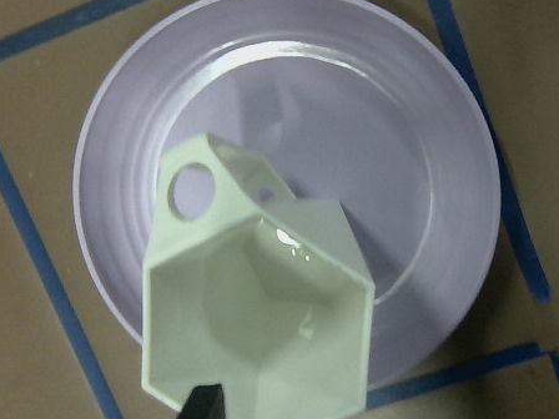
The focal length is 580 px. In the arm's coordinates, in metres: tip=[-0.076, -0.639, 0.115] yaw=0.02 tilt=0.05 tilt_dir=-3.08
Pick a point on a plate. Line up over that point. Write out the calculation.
Plate: at (305, 75)
Spot straight below the gripper: (399, 265)
Gap right in the image ≈ -0.044 m
Gap up in the image ≈ 0.096 m
Image right, in the arm's axes = (cos(yaw), sin(yaw)) = (cos(0.02), sin(0.02)) = (1.000, 0.020)
Image up, in the arm's axes = (-sin(yaw), cos(yaw)) = (-0.020, 1.000)
Move = gap right · image right + gap up · image up = -0.044 · (1.000, 0.020) + 0.096 · (-0.020, 1.000) = (-0.046, 0.095) m
New position = tip + move = (-0.076, -0.639) + (-0.046, 0.095) = (-0.122, -0.544) m
Distance to move = √((-0.046)² + 0.095²) = 0.106 m
Lined up before the move (within 0.02 m)? 0.106 ≥ 0.02, so no
